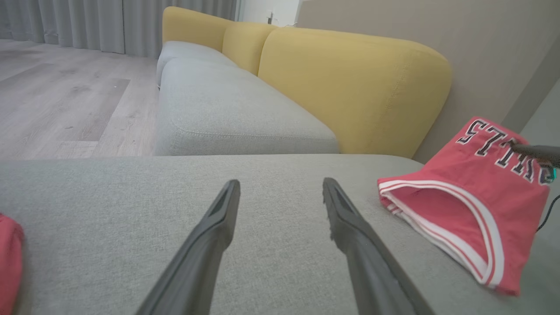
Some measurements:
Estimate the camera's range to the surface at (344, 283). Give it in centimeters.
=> 19.8 cm.
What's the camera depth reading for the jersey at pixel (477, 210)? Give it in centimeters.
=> 26.3 cm.
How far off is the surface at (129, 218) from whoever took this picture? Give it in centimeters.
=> 20.8 cm.
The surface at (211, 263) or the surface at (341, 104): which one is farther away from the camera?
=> The surface at (341, 104).
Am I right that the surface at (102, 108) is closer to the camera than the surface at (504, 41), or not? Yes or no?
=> No.
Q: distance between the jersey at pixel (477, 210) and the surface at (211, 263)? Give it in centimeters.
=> 33.9 cm.
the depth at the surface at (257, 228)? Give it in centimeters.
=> 23.3 cm.
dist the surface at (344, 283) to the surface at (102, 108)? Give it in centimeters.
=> 164.5 cm.
